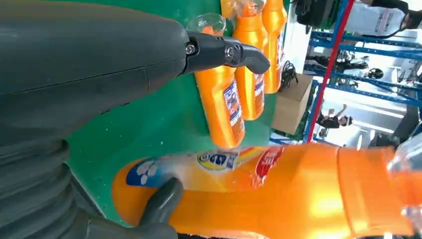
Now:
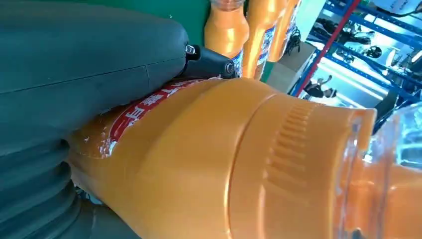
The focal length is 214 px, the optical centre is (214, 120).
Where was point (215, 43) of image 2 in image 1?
[205, 77]
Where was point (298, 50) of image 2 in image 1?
[296, 81]
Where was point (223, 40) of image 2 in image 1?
[212, 73]
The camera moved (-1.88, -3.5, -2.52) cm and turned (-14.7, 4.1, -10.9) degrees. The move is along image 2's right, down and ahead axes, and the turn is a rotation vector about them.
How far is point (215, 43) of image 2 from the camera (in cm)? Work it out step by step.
In image 1: (205, 77)
Lens distortion: small
Without the rotation = (205, 77) rotated by (14.7, -4.1, 10.9) degrees = (203, 13)
Shift in y = 13 - 43 = -30 px
Pixels from centre = 13 - 120 = -107 px
Depth = (focal length · move down - pixels from centre · move ahead) / shift = (214 · (-3.5) - (-107) · (-2.52)) / (-30) = (-749 - 269.64) / (-30) = -1018.64 / (-30) = 34.0 cm
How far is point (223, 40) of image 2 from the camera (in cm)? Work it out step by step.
In image 1: (212, 73)
Lens distortion: small
Without the rotation = (212, 73) rotated by (14.7, -4.1, 10.9) degrees = (211, 10)
Shift in y = 10 - 40 = -30 px
Pixels from centre = 10 - 120 = -110 px
Depth = (focal length · move down - pixels from centre · move ahead) / shift = (214 · (-3.5) - (-110) · (-2.52)) / (-30) = (-749 - 277.2) / (-30) = -1026.2 / (-30) = 34.2 cm
